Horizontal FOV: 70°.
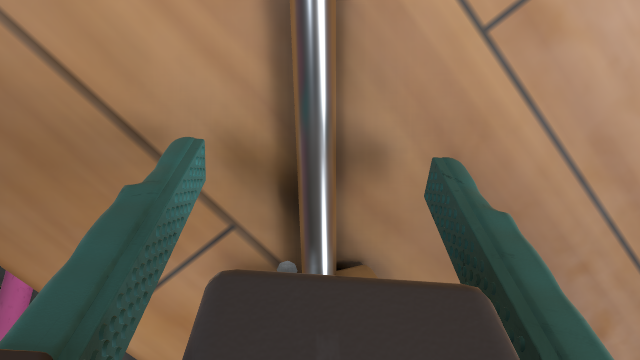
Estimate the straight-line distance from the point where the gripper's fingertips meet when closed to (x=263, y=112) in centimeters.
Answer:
3.5

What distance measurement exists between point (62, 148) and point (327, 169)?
11.0cm

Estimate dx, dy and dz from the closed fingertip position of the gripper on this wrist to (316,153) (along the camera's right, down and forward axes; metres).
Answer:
(-0.001, -0.006, 0.007)

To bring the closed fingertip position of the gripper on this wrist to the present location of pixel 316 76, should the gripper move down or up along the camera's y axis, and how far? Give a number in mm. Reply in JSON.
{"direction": "up", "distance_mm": 32}

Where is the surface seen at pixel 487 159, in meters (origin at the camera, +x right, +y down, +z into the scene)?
(0.071, -0.009, 0.195)

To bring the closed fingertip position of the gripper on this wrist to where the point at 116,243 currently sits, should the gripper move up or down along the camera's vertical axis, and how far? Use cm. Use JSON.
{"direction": "down", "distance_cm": 1.8}

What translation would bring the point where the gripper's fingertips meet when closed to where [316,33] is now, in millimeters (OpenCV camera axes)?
(0, -45, -13)

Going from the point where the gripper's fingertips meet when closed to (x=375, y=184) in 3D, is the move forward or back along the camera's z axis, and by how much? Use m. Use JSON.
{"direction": "forward", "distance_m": 0.031}

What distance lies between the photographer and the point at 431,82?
179 millimetres

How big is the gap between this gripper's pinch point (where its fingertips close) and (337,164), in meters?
0.028

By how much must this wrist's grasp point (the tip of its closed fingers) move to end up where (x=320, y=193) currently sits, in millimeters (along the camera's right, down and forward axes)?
(1, 10, 15)

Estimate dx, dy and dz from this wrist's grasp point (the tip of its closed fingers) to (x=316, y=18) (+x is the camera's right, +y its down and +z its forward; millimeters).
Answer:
(0, -49, -15)

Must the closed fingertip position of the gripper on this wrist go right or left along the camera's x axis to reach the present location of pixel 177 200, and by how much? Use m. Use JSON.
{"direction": "left", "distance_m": 0.039}

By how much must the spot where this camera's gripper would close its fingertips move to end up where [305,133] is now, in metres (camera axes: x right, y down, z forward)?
(-0.005, -0.013, 0.004)

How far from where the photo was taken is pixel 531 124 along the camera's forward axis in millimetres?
188

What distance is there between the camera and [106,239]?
104 mm

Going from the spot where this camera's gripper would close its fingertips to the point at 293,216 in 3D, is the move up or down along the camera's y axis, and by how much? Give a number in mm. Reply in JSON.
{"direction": "down", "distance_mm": 21}

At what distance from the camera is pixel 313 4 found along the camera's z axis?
15.1cm

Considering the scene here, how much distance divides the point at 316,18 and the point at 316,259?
99 mm

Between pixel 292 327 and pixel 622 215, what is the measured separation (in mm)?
215
